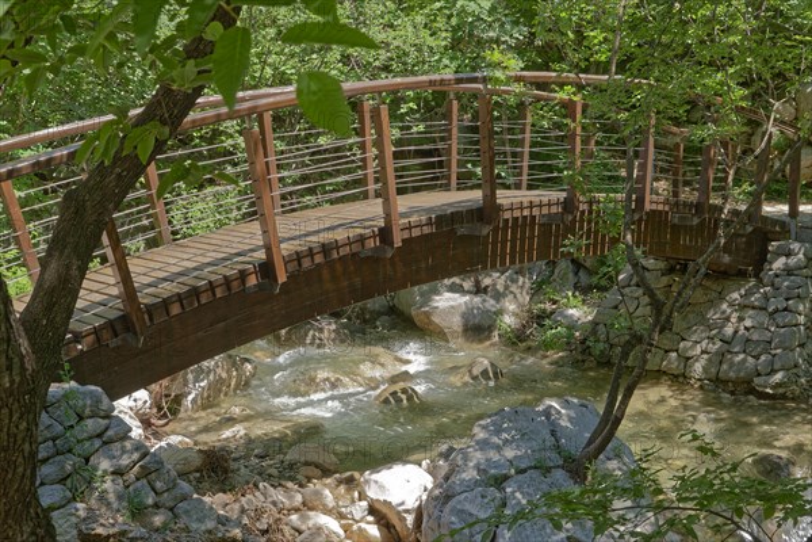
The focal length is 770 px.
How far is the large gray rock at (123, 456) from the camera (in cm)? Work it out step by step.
Endpoints: (99, 472), (139, 440)
Real span ≈ 27.2 cm
Span in the image = √((139 - 99)² + (472 - 440)²) = 51 px
Depth = focal length × real span / span in the image = 770 × 27.2 / 51 = 410.7 cm
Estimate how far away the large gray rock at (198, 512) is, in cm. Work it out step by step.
Endpoints: (173, 513), (218, 513)
Real span ≈ 24.6 cm
Span in the image = 218 - 173 = 45 px
Depth = focal length × real span / span in the image = 770 × 24.6 / 45 = 420.9 cm
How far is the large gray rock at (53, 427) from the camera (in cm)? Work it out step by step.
Endpoints: (43, 412), (43, 442)
Real span ≈ 15.7 cm
Span in the image = 442 - 412 = 30 px
Depth = focal length × real span / span in the image = 770 × 15.7 / 30 = 403.0 cm
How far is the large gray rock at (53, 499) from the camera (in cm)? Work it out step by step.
Endpoints: (38, 497), (72, 497)
Real span ≈ 16.5 cm
Span in the image = 72 - 38 = 34 px
Depth = focal length × real span / span in the image = 770 × 16.5 / 34 = 373.7 cm
